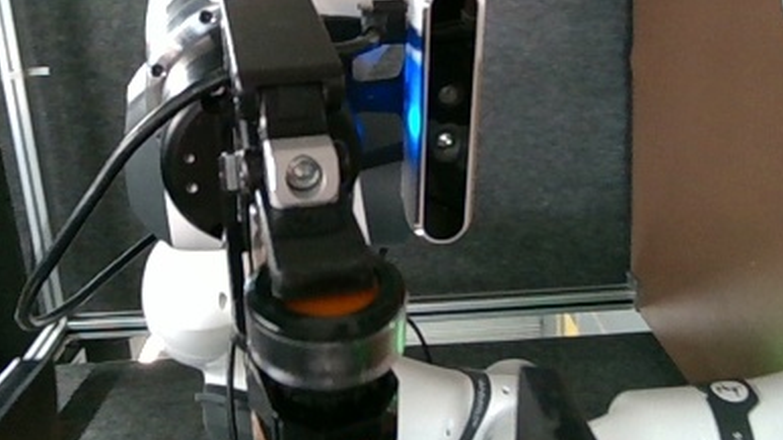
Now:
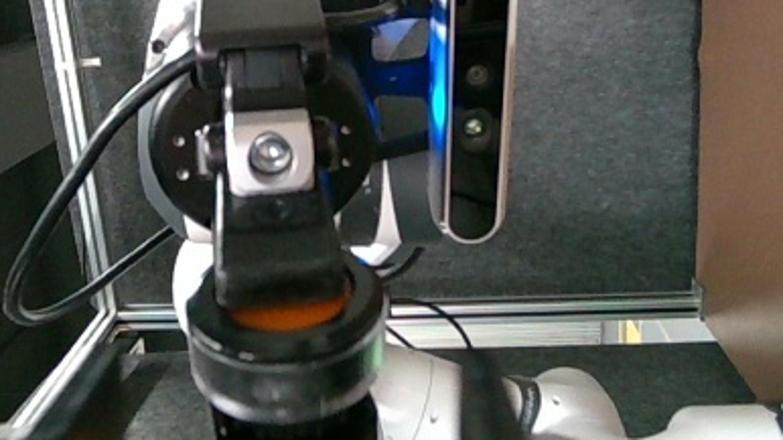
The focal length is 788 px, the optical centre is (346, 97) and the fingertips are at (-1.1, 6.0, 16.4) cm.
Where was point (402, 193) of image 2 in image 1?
[374, 199]
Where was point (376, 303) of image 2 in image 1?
[400, 293]
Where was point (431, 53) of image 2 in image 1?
[406, 74]
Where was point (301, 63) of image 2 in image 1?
[322, 96]
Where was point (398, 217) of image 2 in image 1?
[369, 221]
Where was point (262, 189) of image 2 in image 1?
[298, 202]
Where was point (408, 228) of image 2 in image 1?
[379, 230]
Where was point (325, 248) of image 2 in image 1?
[357, 250]
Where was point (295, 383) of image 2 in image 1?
[342, 357]
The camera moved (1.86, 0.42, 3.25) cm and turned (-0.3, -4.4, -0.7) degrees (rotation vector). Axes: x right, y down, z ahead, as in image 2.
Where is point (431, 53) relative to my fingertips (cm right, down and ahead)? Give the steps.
Match in image 1: (406, 74)
Lens distortion: small
Corrected for the turn = (406, 74) rotated by (0.3, 4.4, 0.7) degrees = (468, 71)
Parallax in x = 468 − 431 = 37 px
Pixels from centre = 468 − 346 = 122 px
Depth = (focal length × move right − pixels from centre × move ahead) ÷ parallax = (788 × 1.86 − 122 × 3.25) ÷ 37 = (1465.68 − 396.5) ÷ 37 = 1069.18 ÷ 37 = 28.9 cm
Right of the camera = (x − centre x) × depth ÷ focal length = (431 − 346) × 28.9 ÷ 788 = 3.1 cm
Down from the camera = (y − centre y) × depth ÷ focal length = (53 − 97) × 28.9 ÷ 788 = -1.6 cm
Offset = (right, down, depth) − fingertips = (3.1, -1.6, 28.9) − (-1.1, 6.0, 16.4) = (4.2, -7.6, 12.5) cm
Would the fingertips close on that exact spot? no
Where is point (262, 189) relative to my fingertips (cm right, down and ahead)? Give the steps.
Match in image 1: (298, 202)
Lens distortion: small
Corrected for the turn = (298, 202) rotated by (0.3, 4.4, 0.7) degrees = (357, 197)
Parallax in x = 357 − 262 = 95 px
Pixels from centre = 357 − 346 = 11 px
Depth = (focal length × move right − pixels from centre × move ahead) ÷ parallax = (788 × 1.86 − 11 × 3.25) ÷ 95 = (1465.68 − 35.75) ÷ 95 = 1429.93 ÷ 95 = 15.1 cm
Right of the camera = (x − centre x) × depth ÷ focal length = (262 − 346) × 15.1 ÷ 788 = -1.6 cm
Down from the camera = (y − centre y) × depth ÷ focal length = (189 − 97) × 15.1 ÷ 788 = 1.8 cm
Offset = (right, down, depth) − fingertips = (-1.6, 1.8, 15.1) − (-1.1, 6.0, 16.4) = (-0.5, -4.2, -1.3) cm
Would the fingertips close on that exact spot? no
